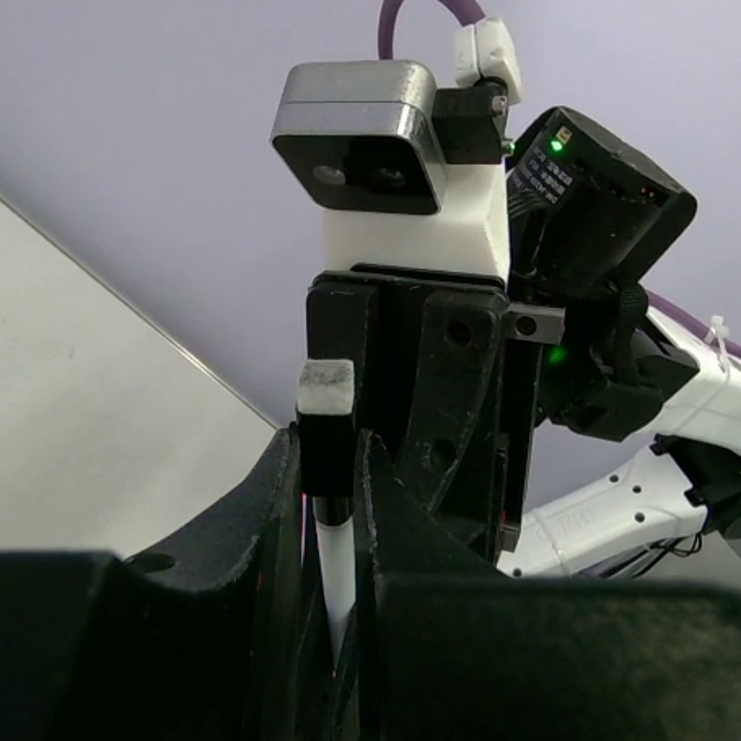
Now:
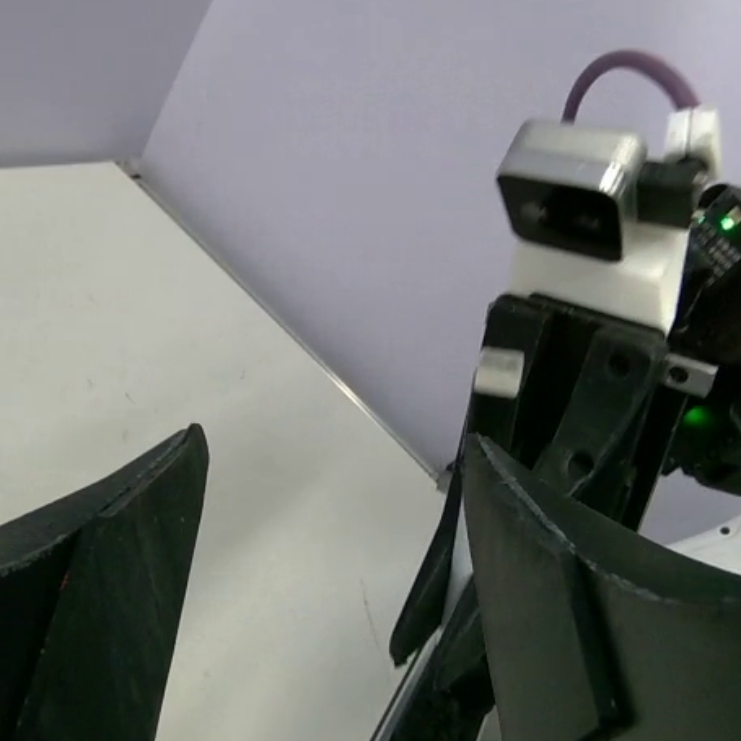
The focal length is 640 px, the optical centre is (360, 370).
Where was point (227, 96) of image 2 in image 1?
[18, 18]
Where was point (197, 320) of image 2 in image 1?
[6, 290]
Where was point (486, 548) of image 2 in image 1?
on the gripper
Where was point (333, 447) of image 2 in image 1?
[186, 425]
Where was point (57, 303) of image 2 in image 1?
out of view
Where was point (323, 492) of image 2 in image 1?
[180, 478]
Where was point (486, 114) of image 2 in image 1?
[331, 48]
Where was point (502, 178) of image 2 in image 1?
moved
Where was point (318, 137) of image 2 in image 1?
[139, 71]
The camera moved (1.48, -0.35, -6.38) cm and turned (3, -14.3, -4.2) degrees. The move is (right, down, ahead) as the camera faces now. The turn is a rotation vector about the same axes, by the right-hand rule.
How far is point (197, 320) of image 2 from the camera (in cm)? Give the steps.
Match in image 1: (6, 290)
Lens distortion: small
With the camera's turn undone = (6, 290) rotated by (-3, 14.3, 4.2) degrees = (199, 312)
Parallax in y = 312 − 320 = -8 px, too small to triangulate
Depth by eye ≈ 75.8 cm
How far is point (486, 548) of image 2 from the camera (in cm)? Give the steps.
Match in image 1: it moves with the camera, so can't triangulate
Depth by eye ≈ 12.3 cm
